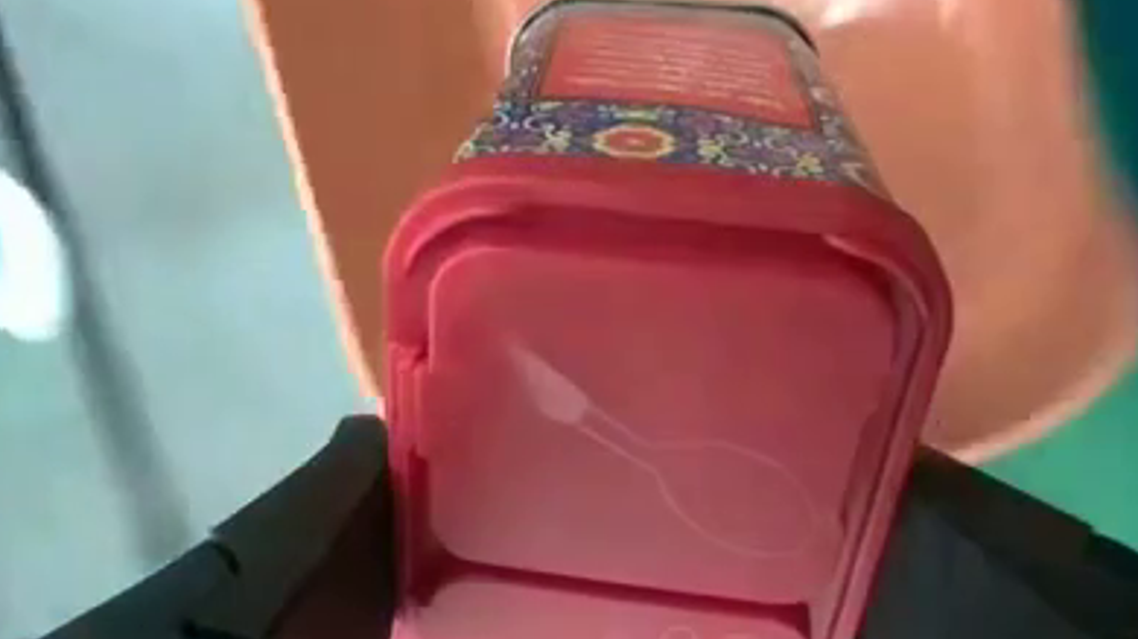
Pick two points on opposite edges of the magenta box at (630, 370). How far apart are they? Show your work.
Actual size ≈ 4.3 cm
Edges: (387, 350), (931, 395)
Apparent size = √((931 − 387)² + (395 − 350)²) = 546 px
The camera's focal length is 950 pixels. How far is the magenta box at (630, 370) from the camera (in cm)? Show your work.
Depth = focal length × actual size ÷ apparent size = 950 × 4.3 ÷ 546 = 7.5 cm
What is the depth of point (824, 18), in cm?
19.8
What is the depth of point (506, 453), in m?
0.078
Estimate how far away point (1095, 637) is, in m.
0.060
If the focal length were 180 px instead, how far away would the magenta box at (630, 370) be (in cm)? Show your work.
Depth = focal length × actual size ÷ apparent size = 180 × 4.3 ÷ 546 = 1.4 cm
